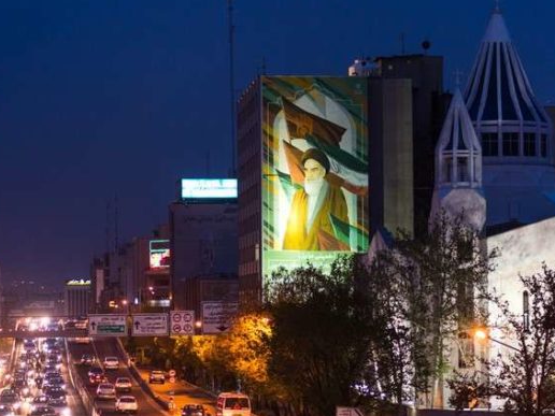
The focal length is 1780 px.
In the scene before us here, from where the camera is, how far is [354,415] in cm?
6409

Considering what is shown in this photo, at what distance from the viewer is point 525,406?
5947 centimetres

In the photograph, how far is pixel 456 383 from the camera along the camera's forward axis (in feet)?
225

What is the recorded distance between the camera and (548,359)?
6332 centimetres

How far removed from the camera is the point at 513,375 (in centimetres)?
6275

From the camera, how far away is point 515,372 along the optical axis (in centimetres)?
6073

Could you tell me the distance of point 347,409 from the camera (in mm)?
64468

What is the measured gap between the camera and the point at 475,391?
64621 millimetres

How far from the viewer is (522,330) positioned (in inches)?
2422
